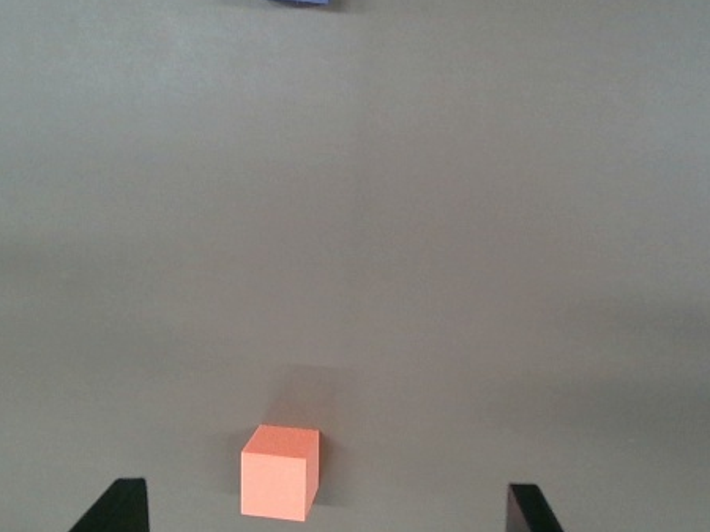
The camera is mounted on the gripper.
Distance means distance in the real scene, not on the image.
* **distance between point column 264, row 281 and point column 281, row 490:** 19 cm
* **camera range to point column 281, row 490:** 55 cm
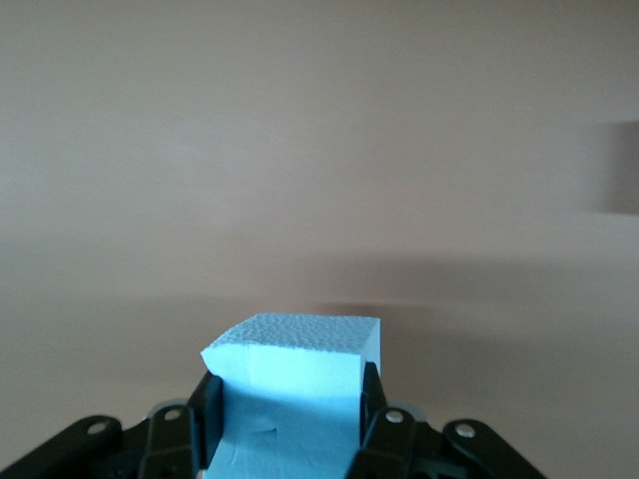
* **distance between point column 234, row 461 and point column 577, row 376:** 26 cm
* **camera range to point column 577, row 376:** 28 cm
